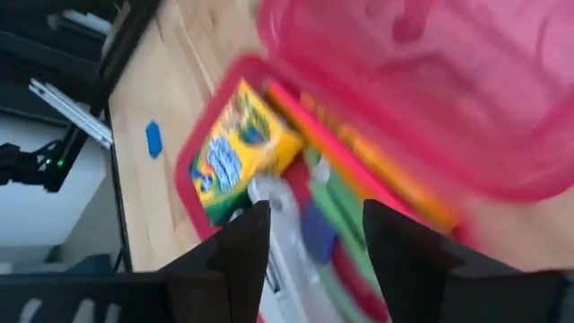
* **fingertips → the long orange pencil at (377, 157):** 3.1 inches
* **gap fingertips the yellow-green crayon box at (239, 153):** 5.0 inches
